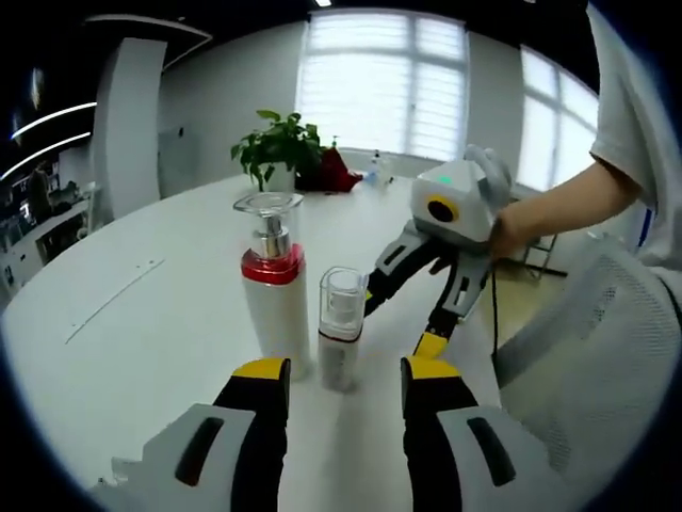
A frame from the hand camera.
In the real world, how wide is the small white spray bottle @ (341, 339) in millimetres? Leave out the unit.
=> 29
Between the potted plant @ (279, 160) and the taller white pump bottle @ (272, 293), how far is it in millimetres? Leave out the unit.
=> 734
